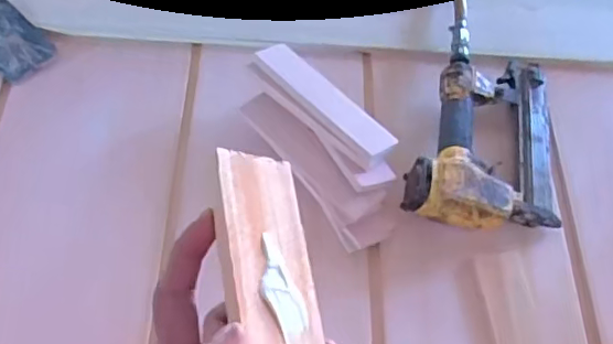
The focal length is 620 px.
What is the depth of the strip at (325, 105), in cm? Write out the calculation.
Endpoints: (270, 46), (383, 156)
Real size: about 17.2 cm
Apparent size = sqrt((383 - 270)^2 + (156 - 46)^2) = 158 px
Distance from the camera = focal length * real size / apparent size = 620 * 17.2 / 158 = 67.5 cm
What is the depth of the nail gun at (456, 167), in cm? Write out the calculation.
Endpoints: (467, 63), (467, 228)
Real size: about 18.9 cm
Apparent size = 228 - 63 = 165 px
Distance from the camera = focal length * real size / apparent size = 620 * 18.9 / 165 = 71.0 cm
